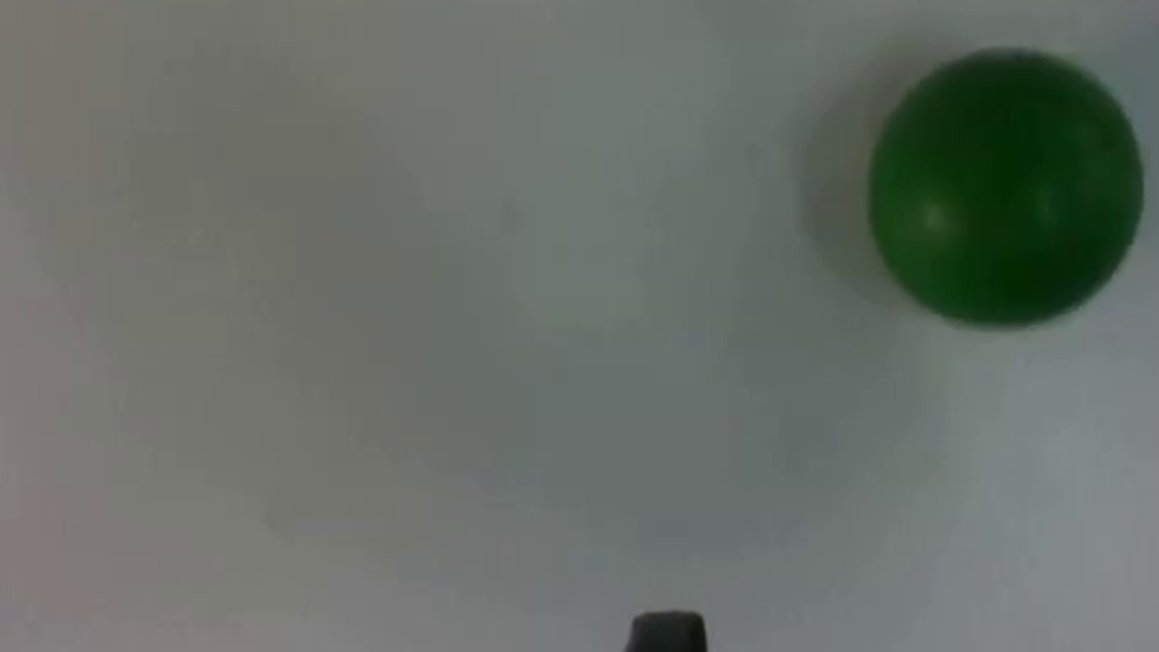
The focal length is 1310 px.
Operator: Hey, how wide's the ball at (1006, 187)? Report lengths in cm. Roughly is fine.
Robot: Somewhere near 4 cm.
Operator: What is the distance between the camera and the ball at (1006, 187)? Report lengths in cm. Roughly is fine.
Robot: 20 cm or so.
